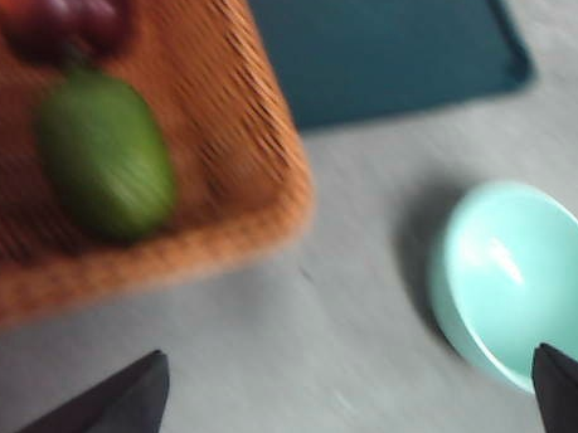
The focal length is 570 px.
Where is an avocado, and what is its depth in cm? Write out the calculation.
Pixel: (108, 152)
Endpoints: (60, 80), (153, 230)
Apparent span = √((153 − 60)² + (230 − 80)²) = 176 px
Actual span ≈ 7.8 cm
Distance = focal length × actual span / apparent span = 570 × 7.8 / 176 = 25.3 cm
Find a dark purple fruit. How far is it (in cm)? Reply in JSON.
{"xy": [61, 5], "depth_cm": 26.1}
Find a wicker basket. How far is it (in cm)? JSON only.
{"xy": [244, 112], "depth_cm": 29.9}
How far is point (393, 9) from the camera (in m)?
0.437
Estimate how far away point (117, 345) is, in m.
0.284
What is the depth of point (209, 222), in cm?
30.4
